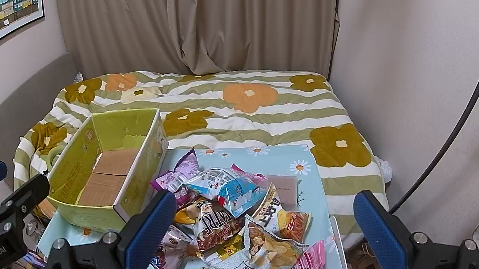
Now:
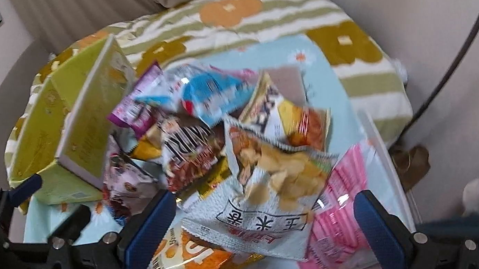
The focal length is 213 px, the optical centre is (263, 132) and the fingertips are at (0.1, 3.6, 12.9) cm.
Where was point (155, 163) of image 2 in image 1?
[188, 228]
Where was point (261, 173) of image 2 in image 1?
[263, 250]
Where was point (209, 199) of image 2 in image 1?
[229, 259]
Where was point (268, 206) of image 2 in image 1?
[263, 267]
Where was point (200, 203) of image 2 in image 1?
[221, 260]
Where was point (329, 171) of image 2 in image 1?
[301, 254]
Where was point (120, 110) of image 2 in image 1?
[163, 181]
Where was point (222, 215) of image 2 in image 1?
[238, 268]
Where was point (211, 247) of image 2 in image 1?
out of view
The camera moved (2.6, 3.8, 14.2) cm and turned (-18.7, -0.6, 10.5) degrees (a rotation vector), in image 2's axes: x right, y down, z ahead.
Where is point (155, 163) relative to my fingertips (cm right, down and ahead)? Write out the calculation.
In image 1: (188, 228)
Lens distortion: large, but it has little effect on this depth
Corrected for the turn = (188, 228) rotated by (18.7, 0.6, -10.5) degrees = (208, 163)
Disparity in x = 208 - 155 = 53 px
Pixels from centre = 208 - 263 = -55 px
Depth = (focal length * move right - pixels from centre * move ahead) / disparity = (213 * 2.6 - (-55) * 14.2) / 53 = (553.8 - (-781)) / 53 = 1334.8 / 53 = 25.2 cm
Right of the camera: about -14.1 cm
Down from the camera: about 4.1 cm
From the fingertips = (right, down, depth) - fingertips = (-14.1, 4.1, 25.2) - (0.1, 3.6, 12.9) = (-14.2, 0.5, 12.3) cm
Between the fingers? no
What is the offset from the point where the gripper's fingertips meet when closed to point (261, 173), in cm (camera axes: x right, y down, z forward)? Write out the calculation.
In image 1: (263, 250)
Lens distortion: too large to triangulate
Depth by eye: about 15.0 cm
Right of the camera = (x - centre x) * depth / focal length = (261 - 263) * 15.0 / 213 = -0.1 cm
Down from the camera = (y - centre y) * depth / focal length = (173 - 132) * 15.0 / 213 = 2.9 cm
From the fingertips = (right, down, depth) - fingertips = (-0.1, 2.9, 15.0) - (0.1, 3.6, 12.9) = (-0.2, -0.7, 2.1) cm
Between the fingers? no
